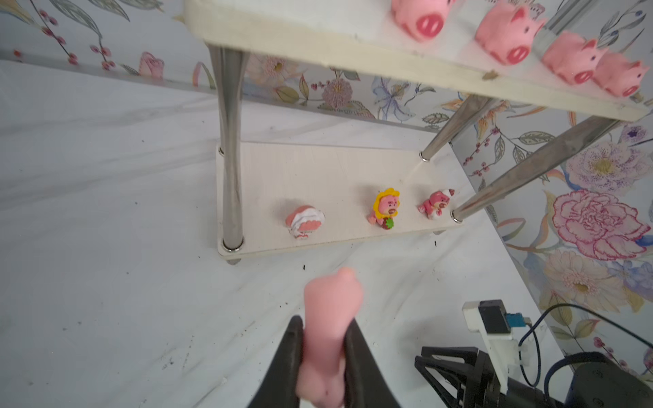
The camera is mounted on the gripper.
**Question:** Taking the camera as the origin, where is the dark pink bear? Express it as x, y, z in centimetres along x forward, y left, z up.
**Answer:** 45.0, -21.9, -1.3

